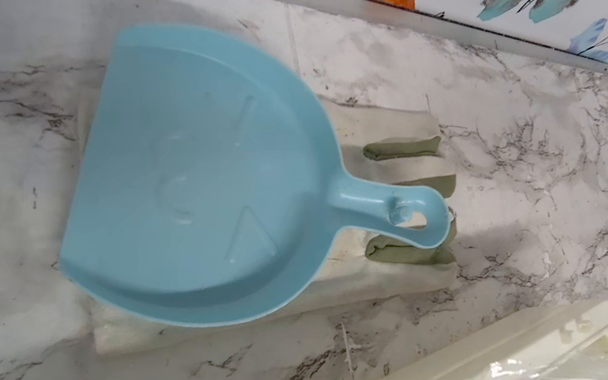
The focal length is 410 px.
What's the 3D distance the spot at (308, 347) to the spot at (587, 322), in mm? 192 mm.
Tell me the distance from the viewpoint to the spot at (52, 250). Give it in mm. 210 mm.
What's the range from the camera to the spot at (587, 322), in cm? 25.5 cm.
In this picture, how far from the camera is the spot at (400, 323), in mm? 286 mm.
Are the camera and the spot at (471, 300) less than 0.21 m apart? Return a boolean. False
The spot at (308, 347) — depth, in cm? 25.3 cm.
